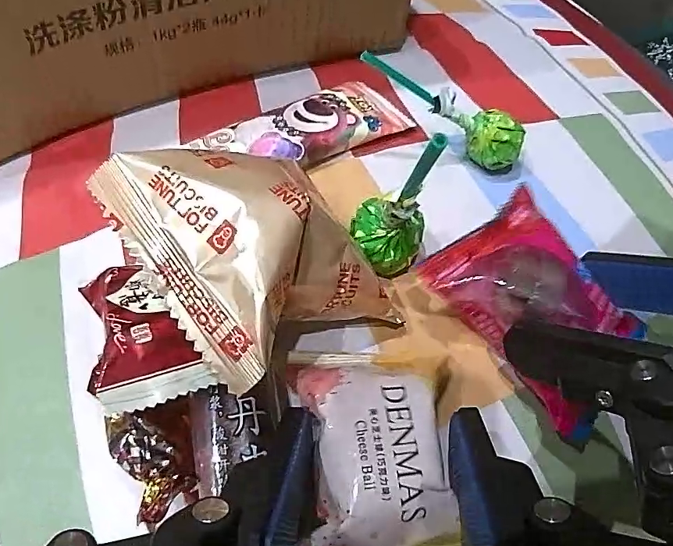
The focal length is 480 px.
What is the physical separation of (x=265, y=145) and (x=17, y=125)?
0.12 metres

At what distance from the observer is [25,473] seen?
11.7 centimetres

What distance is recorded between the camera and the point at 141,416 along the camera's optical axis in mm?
111

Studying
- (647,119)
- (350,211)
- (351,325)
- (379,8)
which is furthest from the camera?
(647,119)

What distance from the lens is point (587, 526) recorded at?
0.214 ft

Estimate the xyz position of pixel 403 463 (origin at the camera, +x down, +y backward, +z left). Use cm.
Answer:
(4.3, -10.1, -1.4)

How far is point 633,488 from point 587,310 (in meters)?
0.06

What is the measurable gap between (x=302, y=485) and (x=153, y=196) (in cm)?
7.4

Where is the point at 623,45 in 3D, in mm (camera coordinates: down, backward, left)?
(-176, -285, -210)

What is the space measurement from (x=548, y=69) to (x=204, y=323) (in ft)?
0.82

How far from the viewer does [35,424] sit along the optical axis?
125 millimetres

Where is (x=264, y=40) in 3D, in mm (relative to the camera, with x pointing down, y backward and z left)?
(-107, -202, 35)

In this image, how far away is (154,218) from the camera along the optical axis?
0.346 ft

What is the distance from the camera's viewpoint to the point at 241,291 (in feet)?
0.33

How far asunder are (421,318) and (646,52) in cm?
55.5

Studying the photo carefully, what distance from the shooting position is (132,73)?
185mm

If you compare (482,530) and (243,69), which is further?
(243,69)

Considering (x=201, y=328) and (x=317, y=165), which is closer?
(x=201, y=328)

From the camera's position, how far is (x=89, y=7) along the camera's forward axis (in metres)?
0.15

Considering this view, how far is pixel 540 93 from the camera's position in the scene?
0.23 meters

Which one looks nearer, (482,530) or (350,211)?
(482,530)

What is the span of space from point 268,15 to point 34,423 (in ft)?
0.61

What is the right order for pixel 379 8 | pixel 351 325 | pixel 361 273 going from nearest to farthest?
pixel 361 273, pixel 351 325, pixel 379 8
